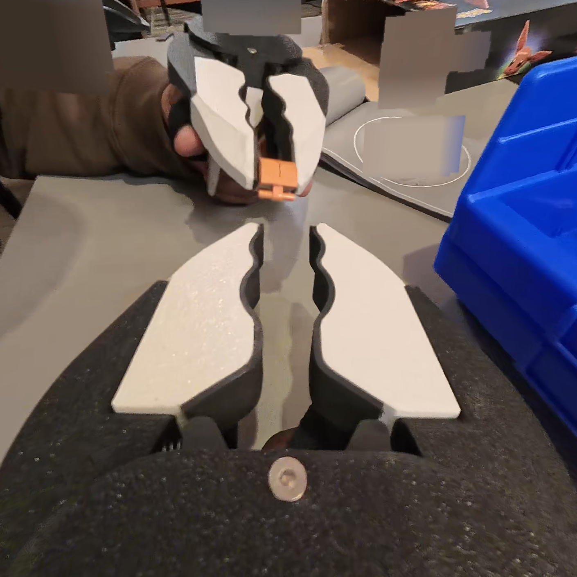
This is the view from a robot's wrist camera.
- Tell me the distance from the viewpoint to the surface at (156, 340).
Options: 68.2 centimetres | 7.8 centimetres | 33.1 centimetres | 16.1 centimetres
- 7.8 centimetres
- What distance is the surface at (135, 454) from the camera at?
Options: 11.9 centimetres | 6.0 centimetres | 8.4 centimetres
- 6.0 centimetres
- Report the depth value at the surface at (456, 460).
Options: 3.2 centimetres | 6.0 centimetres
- 6.0 centimetres
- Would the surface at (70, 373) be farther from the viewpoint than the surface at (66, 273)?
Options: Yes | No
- No
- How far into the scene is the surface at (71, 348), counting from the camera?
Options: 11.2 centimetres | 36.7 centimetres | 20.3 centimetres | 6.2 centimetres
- 20.3 centimetres
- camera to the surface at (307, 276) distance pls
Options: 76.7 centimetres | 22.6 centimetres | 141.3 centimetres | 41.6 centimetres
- 22.6 centimetres
